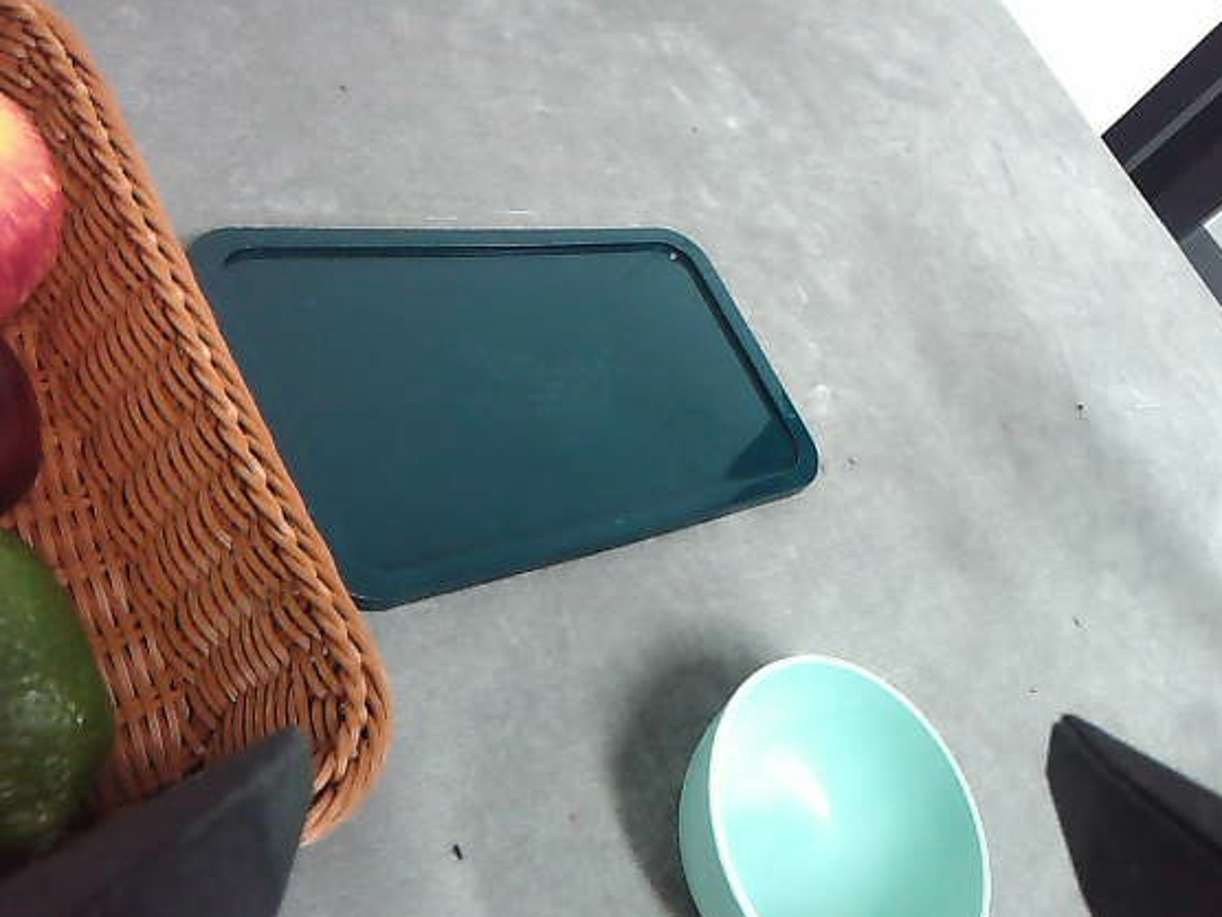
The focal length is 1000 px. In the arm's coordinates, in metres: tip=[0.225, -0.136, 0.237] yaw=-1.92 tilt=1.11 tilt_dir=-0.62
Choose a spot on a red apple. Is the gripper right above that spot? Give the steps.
Red apple: at (12, 177)
Spot straight below the gripper: below the image
Gap right in the image ≈ -0.143 m
Gap up in the image ≈ 0.187 m
Image right, in the arm's axes = (cos(yaw), sin(yaw)) = (cos(-1.92), sin(-1.92)) = (-0.342, -0.940)
Image up, in the arm's axes = (-sin(yaw), cos(yaw)) = (0.940, -0.342)
Move = gap right × image right + gap up × image up = -0.143 × (-0.342, -0.940) + 0.187 × (0.940, -0.342) = (0.225, 0.070) m
Target = tip + move = (0.225, -0.136) + (0.225, 0.070) = (0.450, -0.066) m
Length of the move = √(0.225² + 0.070²) = 0.236 m
Lined up (within 0.02 m)? 0.236 ≥ 0.02, so no
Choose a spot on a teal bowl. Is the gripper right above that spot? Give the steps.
Teal bowl: at (831, 838)
Spot straight below the gripper: below the image
Gap right in the image ≈ 0.175 m
Gap up in the image ≈ 0.089 m
Image right, in the arm's axes = (cos(yaw), sin(yaw)) = (cos(-1.92), sin(-1.92)) = (-0.342, -0.940)
Image up, in the arm's axes = (-sin(yaw), cos(yaw)) = (0.940, -0.342)
Move = gap right × image right + gap up × image up = 0.175 × (-0.342, -0.940) + 0.089 × (0.940, -0.342) = (0.024, -0.195) m
Target = tip + move = (0.225, -0.136) + (0.024, -0.195) = (0.249, -0.331) m
Length of the move = √(0.024² + (-0.195)²) = 0.196 m
Lined up (within 0.02 m)? 0.196 ≥ 0.02, so no
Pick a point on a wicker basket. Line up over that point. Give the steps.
Wicker basket: at (168, 513)
Spot straight below the gripper: below the image
Gap right in the image ≈ -0.079 m
Gap up in the image ≈ 0.133 m
Image right, in the arm's axes = (cos(yaw), sin(yaw)) = (cos(-1.92), sin(-1.92)) = (-0.342, -0.940)
Image up, in the arm's axes = (-sin(yaw), cos(yaw)) = (0.940, -0.342)
Move = gap right × image right + gap up × image up = -0.079 × (-0.342, -0.940) + 0.133 × (0.940, -0.342) = (0.152, 0.029) m
Target = tip + move = (0.225, -0.136) + (0.152, 0.029) = (0.377, -0.107) m
Length of the move = √(0.152² + 0.029²) = 0.155 m
Lined up already (within 0.02 m)? 0.155 ≥ 0.02, so no
